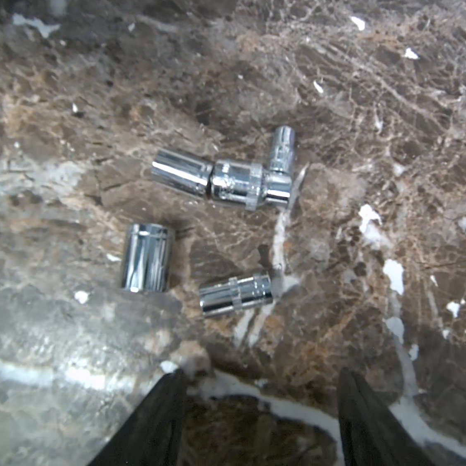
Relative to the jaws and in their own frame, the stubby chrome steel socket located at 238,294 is 0.008 metres to the left, 0.020 metres up and 0.019 metres forward.
